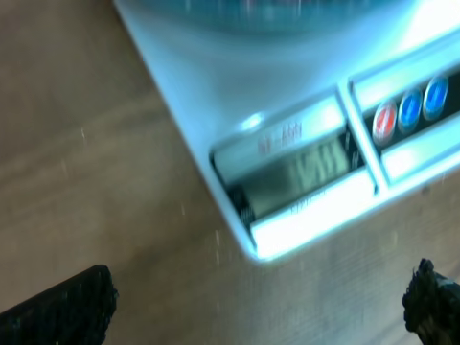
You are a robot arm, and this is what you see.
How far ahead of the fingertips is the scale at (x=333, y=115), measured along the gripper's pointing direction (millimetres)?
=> around 75 mm
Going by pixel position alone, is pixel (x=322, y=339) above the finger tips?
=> no
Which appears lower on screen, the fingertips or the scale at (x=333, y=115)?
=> the fingertips
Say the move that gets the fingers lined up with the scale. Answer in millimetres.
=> right by 32 mm and up by 32 mm
